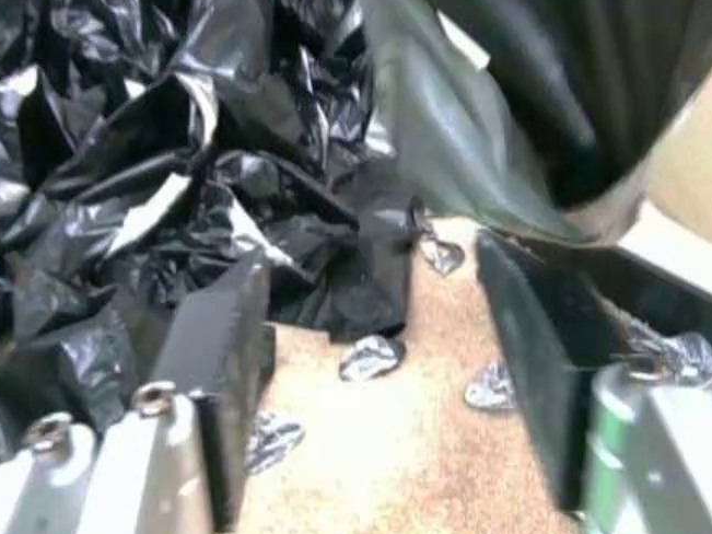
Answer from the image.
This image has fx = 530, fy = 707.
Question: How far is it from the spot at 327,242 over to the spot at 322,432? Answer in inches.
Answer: 8.0 in

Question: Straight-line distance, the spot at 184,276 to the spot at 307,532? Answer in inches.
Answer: 11.6 in

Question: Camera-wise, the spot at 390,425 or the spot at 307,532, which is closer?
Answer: The spot at 307,532

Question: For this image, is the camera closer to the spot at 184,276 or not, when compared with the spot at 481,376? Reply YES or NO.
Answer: NO

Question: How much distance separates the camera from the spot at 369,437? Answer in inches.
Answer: 18.5 in

